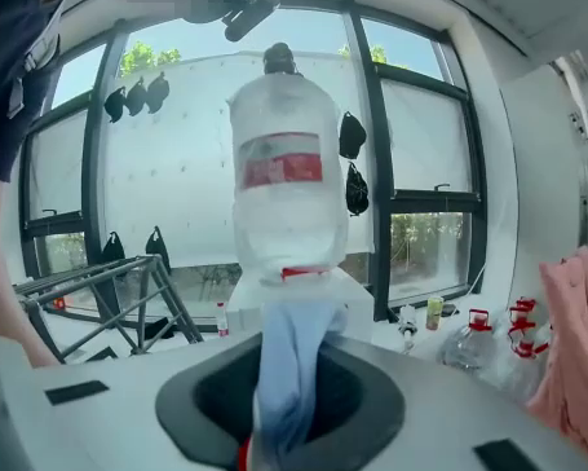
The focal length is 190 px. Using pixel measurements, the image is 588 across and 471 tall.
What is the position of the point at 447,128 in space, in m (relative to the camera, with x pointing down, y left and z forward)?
(-0.729, -1.057, 1.050)

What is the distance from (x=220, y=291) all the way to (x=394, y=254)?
3.508ft

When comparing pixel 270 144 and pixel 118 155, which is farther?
pixel 118 155

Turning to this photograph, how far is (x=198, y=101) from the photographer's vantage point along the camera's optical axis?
90.9 cm

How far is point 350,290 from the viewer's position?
1.298ft

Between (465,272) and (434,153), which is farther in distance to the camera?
(465,272)

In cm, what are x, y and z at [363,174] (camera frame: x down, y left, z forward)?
(-34.1, -38.8, 102.9)

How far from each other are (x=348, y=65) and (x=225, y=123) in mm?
849

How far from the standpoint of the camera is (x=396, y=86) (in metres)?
0.97

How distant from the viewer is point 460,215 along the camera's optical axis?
1.20m

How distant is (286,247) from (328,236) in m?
0.09

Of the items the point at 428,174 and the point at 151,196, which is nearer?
the point at 151,196

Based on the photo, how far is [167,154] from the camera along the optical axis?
923 mm

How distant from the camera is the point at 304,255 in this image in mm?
393

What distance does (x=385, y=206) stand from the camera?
100.6 centimetres

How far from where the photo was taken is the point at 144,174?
0.92m

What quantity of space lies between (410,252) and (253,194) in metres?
1.15

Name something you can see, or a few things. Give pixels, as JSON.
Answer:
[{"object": "cloth", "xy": [291, 362]}, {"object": "white water dispenser", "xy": [284, 181]}]
